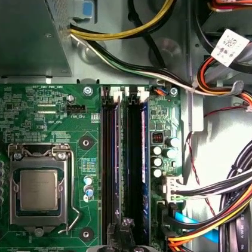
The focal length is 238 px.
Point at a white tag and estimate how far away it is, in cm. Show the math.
Location: (229, 47)
Endpoints: (218, 40), (239, 54)
Span in pixels = √((239 - 218)² + (54 - 40)²) = 25 px
True span ≈ 1.3 cm
Depth = focal length × true span / span in pixels = 238 × 1.3 / 25 = 12.4 cm
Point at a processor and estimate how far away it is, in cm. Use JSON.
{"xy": [37, 188], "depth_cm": 18.9}
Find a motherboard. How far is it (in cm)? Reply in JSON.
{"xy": [34, 114], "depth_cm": 19.7}
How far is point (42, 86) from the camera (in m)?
0.198
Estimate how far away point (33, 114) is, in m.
0.197
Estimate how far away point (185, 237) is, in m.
0.159
